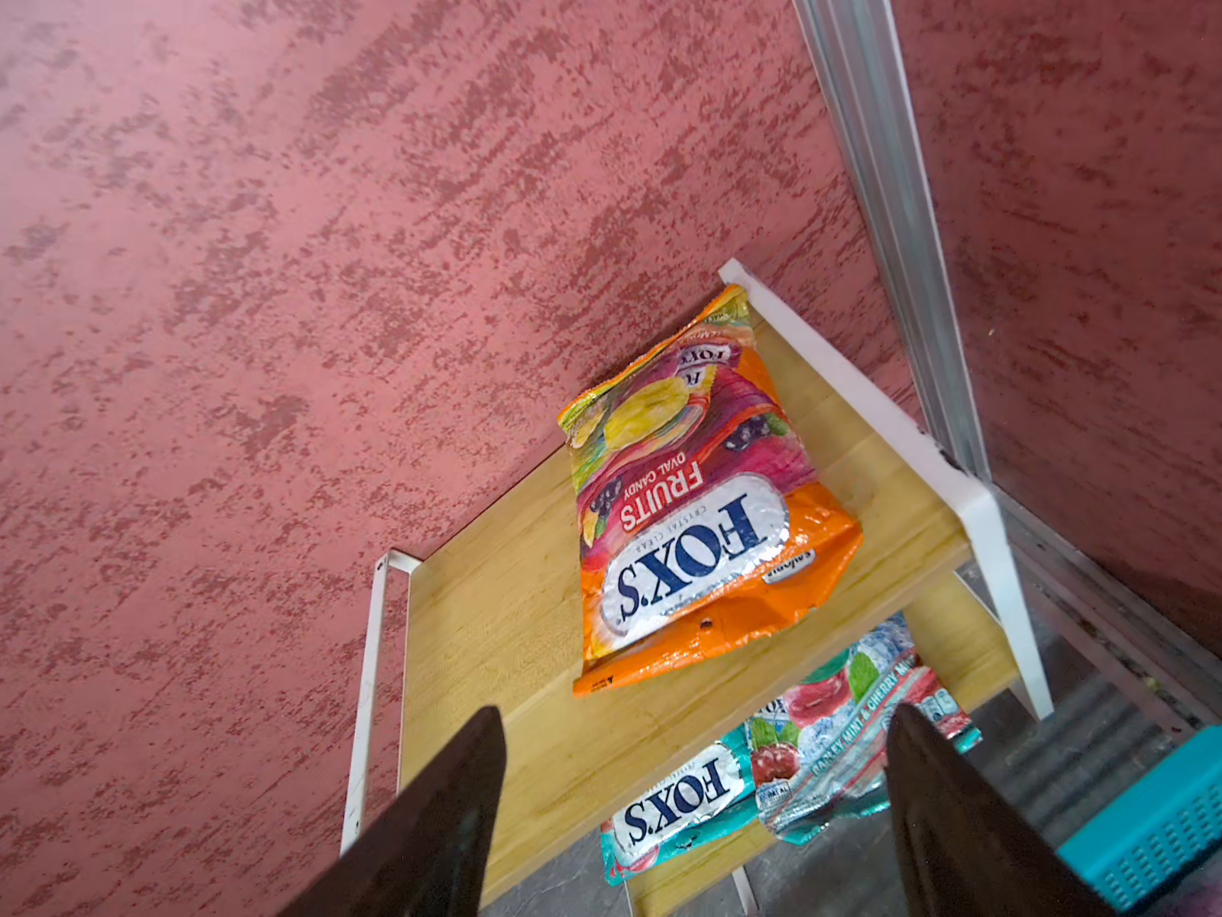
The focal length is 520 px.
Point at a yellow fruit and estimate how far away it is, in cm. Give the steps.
Location: (657, 403)
Opposite edges: (604, 436), (686, 386)
Apparent span = √((686 - 604)² + (436 - 386)²) = 96 px
True span ≈ 5.0 cm
Depth = focal length × true span / apparent span = 520 × 5.0 / 96 = 27.1 cm
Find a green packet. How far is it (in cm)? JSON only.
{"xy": [698, 807], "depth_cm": 32.9}
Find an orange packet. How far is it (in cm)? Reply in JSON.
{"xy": [719, 542], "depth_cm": 21.0}
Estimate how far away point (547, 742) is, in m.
0.229
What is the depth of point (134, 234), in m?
0.217
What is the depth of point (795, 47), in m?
0.289
